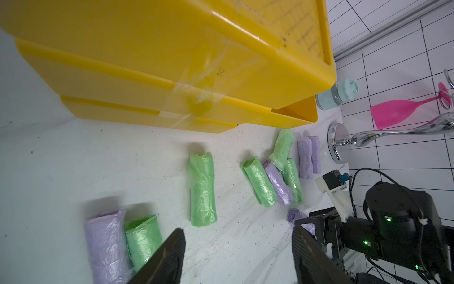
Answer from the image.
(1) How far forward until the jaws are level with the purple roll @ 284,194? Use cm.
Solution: 21.4
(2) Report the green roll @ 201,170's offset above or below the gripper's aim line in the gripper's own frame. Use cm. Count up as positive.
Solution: -6.2
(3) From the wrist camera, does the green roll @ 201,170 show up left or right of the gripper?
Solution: left
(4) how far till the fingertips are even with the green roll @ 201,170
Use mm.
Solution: 142
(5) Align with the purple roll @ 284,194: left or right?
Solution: right
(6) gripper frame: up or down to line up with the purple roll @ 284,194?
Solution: down
